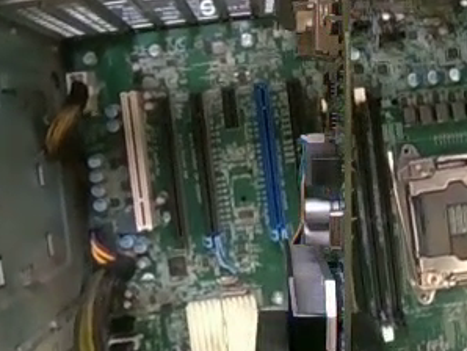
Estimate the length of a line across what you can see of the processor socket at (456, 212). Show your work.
True span ≈ 8.0 cm
Endpoints: (451, 158), (463, 284)
Apparent span = √((463 − 451)² + (284 − 158)²) = 127 px
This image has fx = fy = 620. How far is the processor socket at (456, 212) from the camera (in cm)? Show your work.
Depth = focal length × true span ÷ apparent span = 620 × 8.0 ÷ 127 = 39.1 cm
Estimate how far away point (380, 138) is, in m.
0.388
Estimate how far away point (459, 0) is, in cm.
38.9
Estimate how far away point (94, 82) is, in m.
0.386
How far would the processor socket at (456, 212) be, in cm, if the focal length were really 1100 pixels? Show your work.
Depth = focal length × true span ÷ apparent span = 1100 × 8.0 ÷ 127 = 69.3 cm
